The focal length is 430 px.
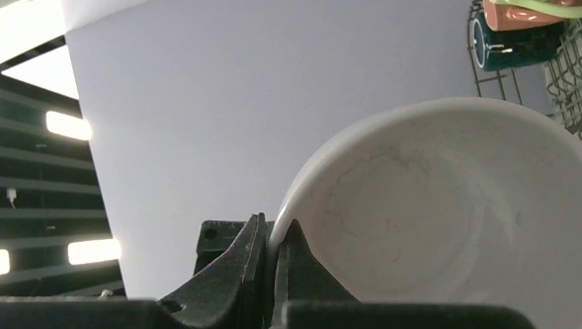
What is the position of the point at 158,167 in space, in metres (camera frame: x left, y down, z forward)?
(0.269, 0.006, 0.872)

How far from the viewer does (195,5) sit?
85.3 cm

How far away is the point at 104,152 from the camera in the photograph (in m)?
0.904

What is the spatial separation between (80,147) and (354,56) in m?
2.188

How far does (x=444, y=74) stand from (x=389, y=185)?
2.109ft

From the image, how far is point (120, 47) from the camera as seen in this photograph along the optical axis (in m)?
0.892

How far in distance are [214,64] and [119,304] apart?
2.775 feet

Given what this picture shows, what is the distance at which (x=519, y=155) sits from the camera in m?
0.138

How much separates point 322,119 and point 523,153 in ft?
2.161

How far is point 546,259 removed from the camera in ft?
0.480

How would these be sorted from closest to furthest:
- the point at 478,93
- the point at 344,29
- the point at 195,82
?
the point at 478,93 → the point at 344,29 → the point at 195,82

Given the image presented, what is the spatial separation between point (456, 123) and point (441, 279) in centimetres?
6.9

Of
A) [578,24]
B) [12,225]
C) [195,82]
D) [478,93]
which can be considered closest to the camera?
[578,24]

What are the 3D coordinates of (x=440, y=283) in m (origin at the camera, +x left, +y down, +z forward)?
(-0.059, 0.047, 0.169)

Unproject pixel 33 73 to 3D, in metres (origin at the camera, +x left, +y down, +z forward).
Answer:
(0.700, -0.247, 1.161)

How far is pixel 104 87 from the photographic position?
0.902 metres

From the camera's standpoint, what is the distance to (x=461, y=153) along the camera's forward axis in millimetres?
148

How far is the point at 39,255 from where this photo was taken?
2.104 metres

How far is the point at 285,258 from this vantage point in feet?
0.329

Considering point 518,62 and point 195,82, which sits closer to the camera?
point 518,62

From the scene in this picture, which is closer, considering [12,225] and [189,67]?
[189,67]

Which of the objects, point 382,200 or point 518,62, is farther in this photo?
point 518,62

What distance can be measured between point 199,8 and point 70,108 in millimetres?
1978
